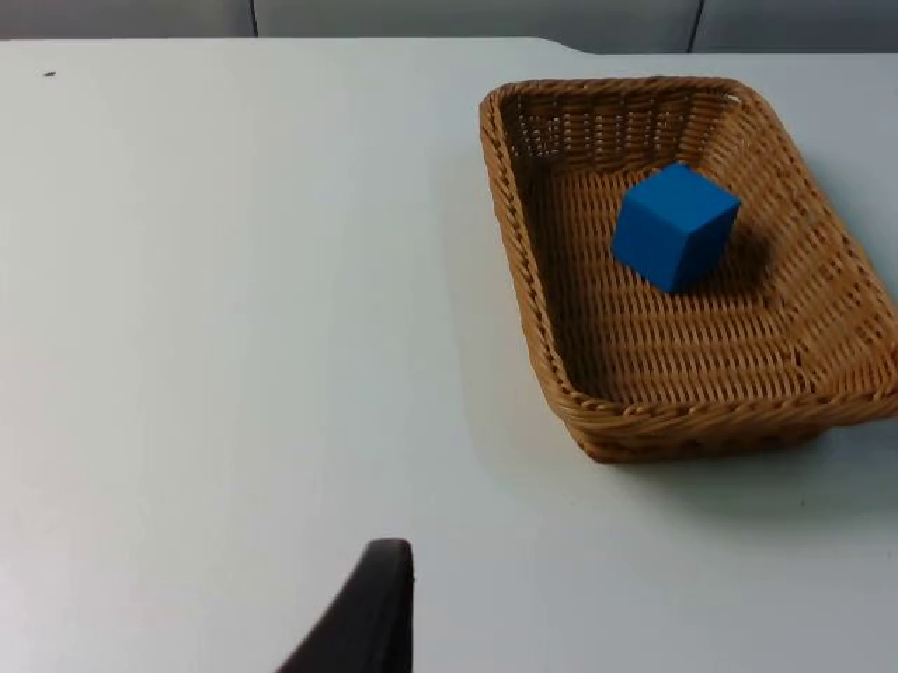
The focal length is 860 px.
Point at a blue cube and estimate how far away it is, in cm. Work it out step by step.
Location: (675, 223)
Opposite edges: (643, 276), (703, 177)
Apparent span = sqrt((703 - 643)^2 + (276 - 177)^2) = 116 px
Actual span ≈ 7.1 cm
Distance from the camera = focal length * actual span / apparent span = 860 * 7.1 / 116 = 52.6 cm
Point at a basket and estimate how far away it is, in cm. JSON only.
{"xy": [775, 354], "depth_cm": 51.8}
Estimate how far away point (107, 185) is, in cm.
61.6
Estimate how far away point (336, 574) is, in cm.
42.7
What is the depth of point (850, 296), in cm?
48.8
